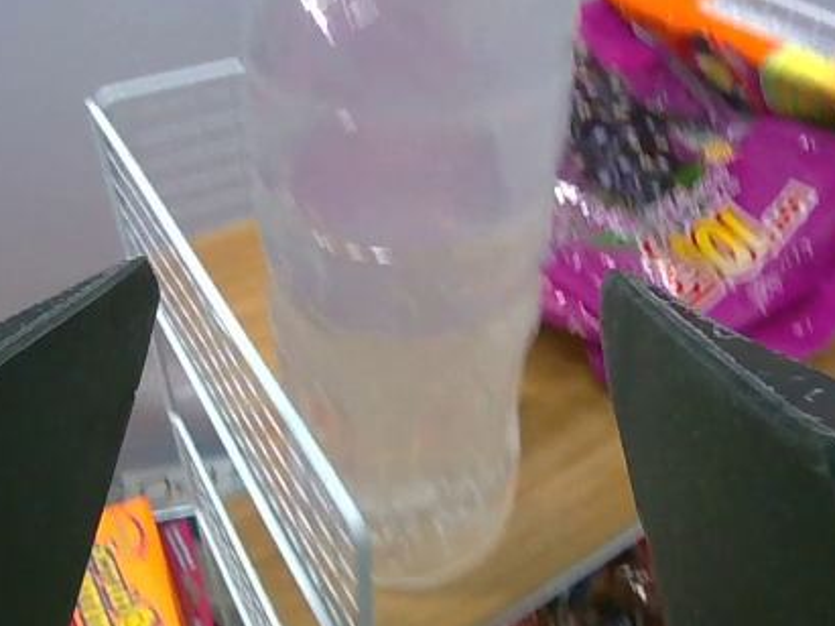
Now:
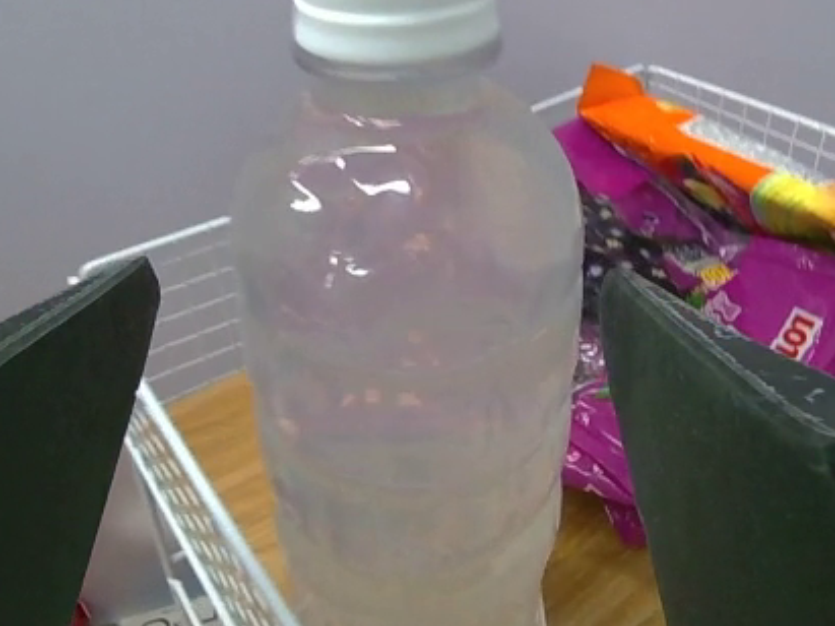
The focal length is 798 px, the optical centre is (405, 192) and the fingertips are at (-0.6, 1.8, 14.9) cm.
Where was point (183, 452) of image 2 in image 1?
[204, 280]
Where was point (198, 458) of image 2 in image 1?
[216, 284]
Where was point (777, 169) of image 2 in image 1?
[788, 41]
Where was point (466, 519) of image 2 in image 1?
[446, 284]
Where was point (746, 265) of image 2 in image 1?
[750, 147]
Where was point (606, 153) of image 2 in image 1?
[623, 33]
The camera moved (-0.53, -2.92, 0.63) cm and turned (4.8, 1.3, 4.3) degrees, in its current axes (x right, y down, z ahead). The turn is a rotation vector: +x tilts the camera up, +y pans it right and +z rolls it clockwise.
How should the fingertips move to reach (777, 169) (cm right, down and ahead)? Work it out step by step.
Match in image 1: (788, 41)
Lens distortion: small
With the camera's turn undone = (788, 41) rotated by (-4.8, -1.3, -4.3) degrees = (751, 84)
Shift in y = 84 − 169 = -85 px
Pixels from centre = 84 − 192 = -108 px
Depth = (focal length × move down − pixels from centre × move ahead) / shift = (798 × (-2.92) − (-108) × 0.63) / (-85) = (-2330.16 − (-68.04)) / (-85) = -2262.12 / (-85) = 26.6 cm
Right of the camera = (x − centre x) × depth / focal length = (777 − 405) × 26.6 / 798 = 12.4 cm
Down from the camera = (y − centre y) × depth / focal length = (169 − 192) × 26.6 / 798 = -0.8 cm
Offset = (right, down, depth) − fingertips = (12.4, -0.8, 26.6) − (-0.6, 1.8, 14.9) = (13.0, -2.6, 11.7) cm
Between the fingers? no
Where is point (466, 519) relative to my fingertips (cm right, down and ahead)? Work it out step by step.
Match in image 1: (446, 284)
Lens distortion: small
With the camera's turn undone = (446, 284) rotated by (-4.8, -1.3, -4.3) degrees = (438, 350)
Shift in y = 350 − 519 = -169 px
Pixels from centre = 350 − 192 = 158 px
Depth = (focal length × move down − pixels from centre × move ahead) / shift = (798 × (-2.92) − 158 × 0.63) / (-169) = (-2330.16 − 99.54) / (-169) = -2429.7 / (-169) = 14.4 cm
Right of the camera = (x − centre x) × depth / focal length = (466 − 405) × 14.4 / 798 = 1.1 cm
Down from the camera = (y − centre y) × depth / focal length = (519 − 192) × 14.4 / 798 = 5.9 cm
Offset = (right, down, depth) − fingertips = (1.1, 5.9, 14.4) − (-0.6, 1.8, 14.9) = (1.7, 4.1, -0.5) cm
Between the fingers? no
